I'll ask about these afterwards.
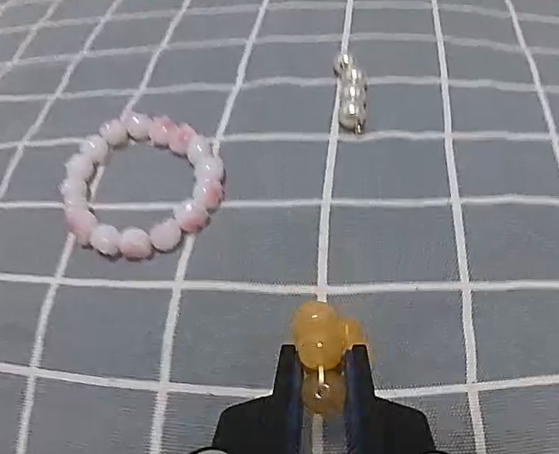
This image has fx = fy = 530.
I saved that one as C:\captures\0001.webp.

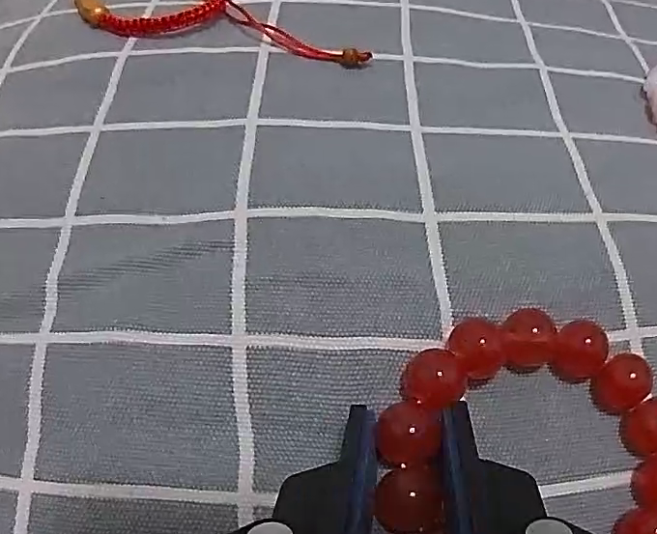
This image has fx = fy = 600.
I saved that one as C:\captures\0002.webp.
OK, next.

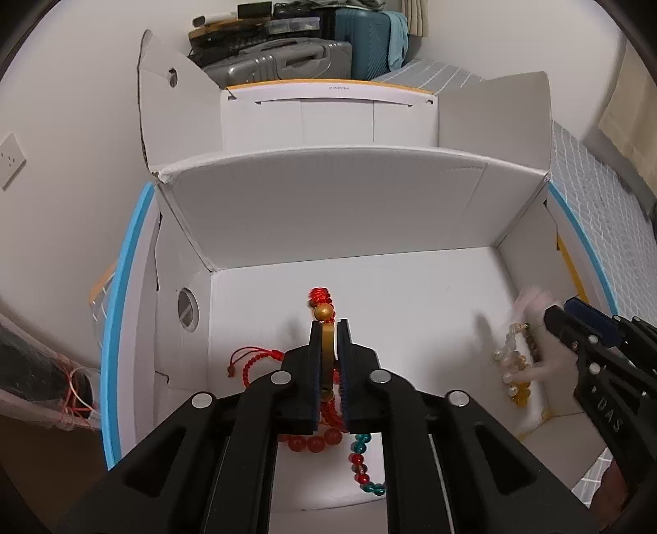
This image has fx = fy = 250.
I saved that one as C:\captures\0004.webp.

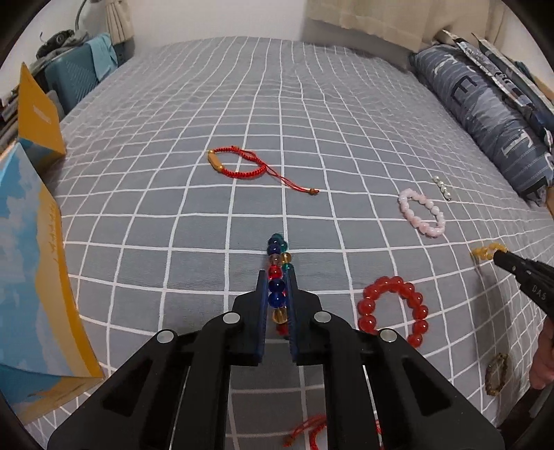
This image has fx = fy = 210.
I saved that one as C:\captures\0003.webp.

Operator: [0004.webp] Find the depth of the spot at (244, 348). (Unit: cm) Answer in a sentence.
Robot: From the lens, the spot at (244, 348) is about 19.5 centimetres away.
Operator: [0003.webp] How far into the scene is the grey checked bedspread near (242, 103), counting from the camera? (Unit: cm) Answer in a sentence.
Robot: The distance from the camera to the grey checked bedspread near (242, 103) is 35.7 centimetres.
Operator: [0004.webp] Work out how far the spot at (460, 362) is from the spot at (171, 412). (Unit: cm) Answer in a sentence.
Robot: From the spot at (460, 362) to the spot at (171, 412) it is 23.0 centimetres.
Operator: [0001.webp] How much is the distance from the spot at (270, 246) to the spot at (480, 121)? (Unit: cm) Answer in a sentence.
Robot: The distance from the spot at (270, 246) to the spot at (480, 121) is 11.3 centimetres.
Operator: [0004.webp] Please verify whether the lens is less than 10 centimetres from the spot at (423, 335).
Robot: No.
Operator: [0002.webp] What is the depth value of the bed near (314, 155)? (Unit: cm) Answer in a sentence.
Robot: The distance from the camera to the bed near (314, 155) is 16.9 centimetres.
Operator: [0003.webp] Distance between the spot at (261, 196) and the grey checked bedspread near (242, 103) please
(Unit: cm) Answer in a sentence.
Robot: The Euclidean distance from the spot at (261, 196) to the grey checked bedspread near (242, 103) measures 26.0 centimetres.
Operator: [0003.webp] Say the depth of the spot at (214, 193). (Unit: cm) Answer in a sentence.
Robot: The picture puts the spot at (214, 193) at a depth of 20.6 centimetres.
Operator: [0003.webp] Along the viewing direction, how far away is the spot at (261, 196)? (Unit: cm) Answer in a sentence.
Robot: Seen from the camera, the spot at (261, 196) lies at a depth of 20.9 centimetres.
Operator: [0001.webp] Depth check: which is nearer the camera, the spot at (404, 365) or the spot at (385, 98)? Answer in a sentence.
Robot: Of the spot at (404, 365) and the spot at (385, 98), the shallower in depth is the spot at (404, 365).
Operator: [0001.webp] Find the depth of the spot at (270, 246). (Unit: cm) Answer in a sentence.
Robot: The z-distance from the camera to the spot at (270, 246) is 19.1 centimetres.
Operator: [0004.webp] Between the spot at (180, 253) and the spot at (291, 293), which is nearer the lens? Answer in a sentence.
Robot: Comparing the spot at (291, 293) with the spot at (180, 253), the nearer to the camera is the spot at (180, 253).
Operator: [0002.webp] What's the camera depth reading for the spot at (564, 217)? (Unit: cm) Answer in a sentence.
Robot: In camera coordinates, the spot at (564, 217) has a depth of 15.9 centimetres.
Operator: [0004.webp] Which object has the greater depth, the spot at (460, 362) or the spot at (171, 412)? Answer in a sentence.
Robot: Measured from the camera, the farther of the spot at (460, 362) and the spot at (171, 412) is the spot at (460, 362).
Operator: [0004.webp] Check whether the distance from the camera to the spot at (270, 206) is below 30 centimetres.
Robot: Yes.
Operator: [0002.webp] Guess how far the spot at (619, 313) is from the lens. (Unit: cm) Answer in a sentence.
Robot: Relative to the camera, the spot at (619, 313) sits at a depth of 14.1 centimetres.
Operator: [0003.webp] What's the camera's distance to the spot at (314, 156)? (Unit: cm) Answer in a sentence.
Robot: The distance between the camera and the spot at (314, 156) comes out to 26.1 centimetres.
